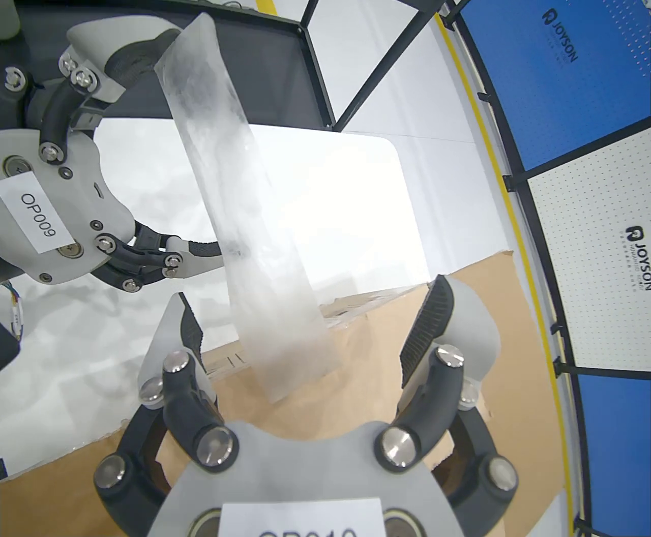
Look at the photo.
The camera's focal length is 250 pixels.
What's the range from the camera to pixel <397, 125> in cm? Number only.
Answer: 134
Say which is nearer to the lens: pixel <182, 43> or pixel <452, 253>.
Answer: pixel <182, 43>
How far off is pixel <139, 194> from whoever took this picture in cm? Number only.
Answer: 28
